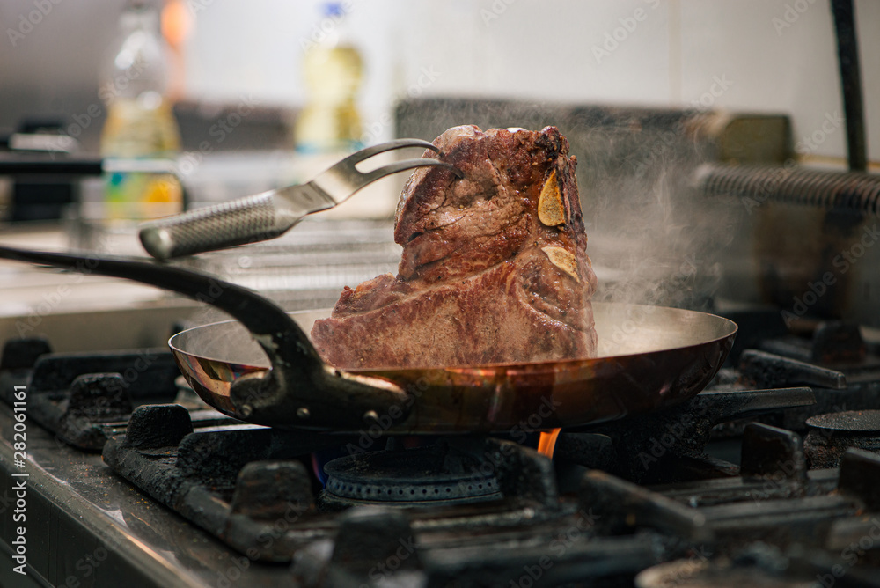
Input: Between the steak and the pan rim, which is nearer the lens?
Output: The pan rim
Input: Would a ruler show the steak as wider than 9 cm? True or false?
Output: True
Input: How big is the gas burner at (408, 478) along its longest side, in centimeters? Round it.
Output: 9 cm
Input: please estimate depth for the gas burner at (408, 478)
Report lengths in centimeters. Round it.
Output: 69 cm
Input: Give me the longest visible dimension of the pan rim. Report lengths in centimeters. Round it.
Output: 26 cm
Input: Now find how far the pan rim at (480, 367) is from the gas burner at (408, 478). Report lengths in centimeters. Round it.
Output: 8 cm
